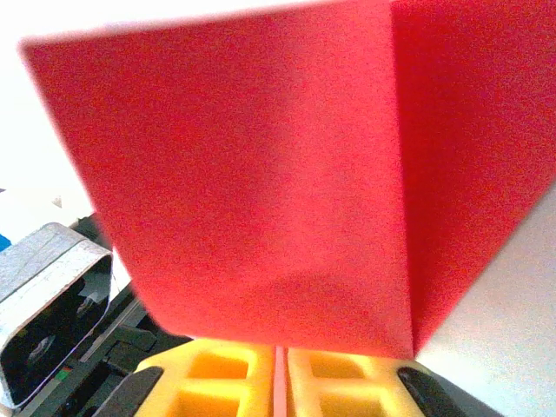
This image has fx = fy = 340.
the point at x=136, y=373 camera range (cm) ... 6.3
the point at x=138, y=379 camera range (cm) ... 6.0
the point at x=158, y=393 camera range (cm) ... 5.6
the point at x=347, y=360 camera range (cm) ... 7.1
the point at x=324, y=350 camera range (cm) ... 7.0
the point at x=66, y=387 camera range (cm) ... 13.1
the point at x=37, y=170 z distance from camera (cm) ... 57.9
